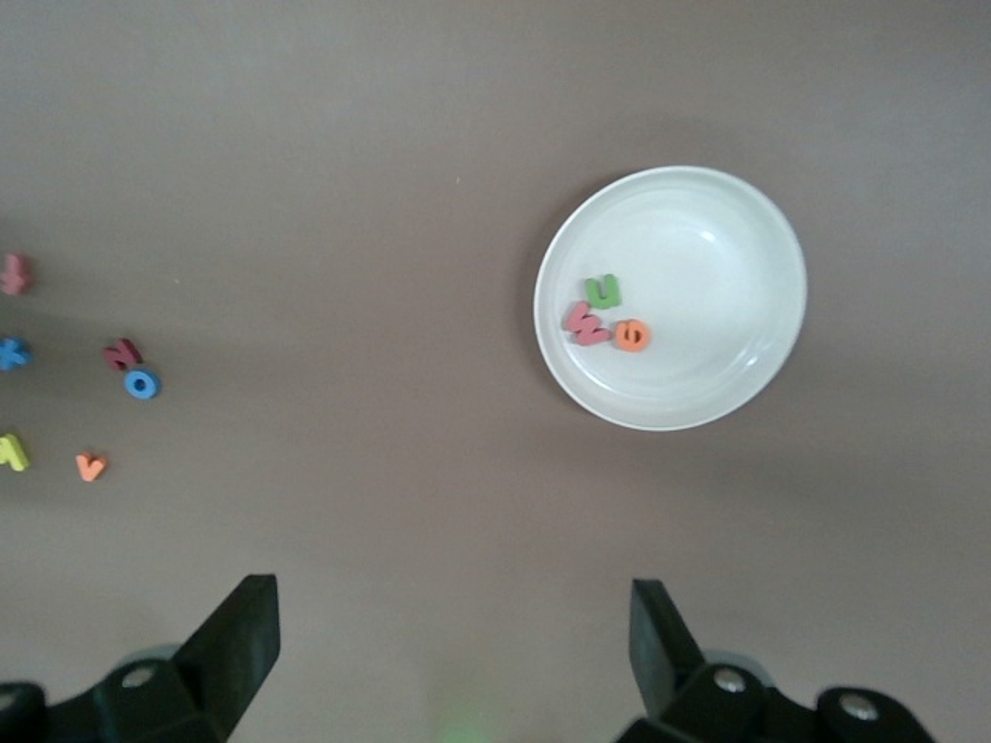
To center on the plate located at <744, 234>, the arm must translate right.
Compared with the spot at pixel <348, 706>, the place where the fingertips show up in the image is higher.
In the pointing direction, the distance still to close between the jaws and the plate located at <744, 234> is 28.9 centimeters.
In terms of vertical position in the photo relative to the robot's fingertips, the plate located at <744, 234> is further up.
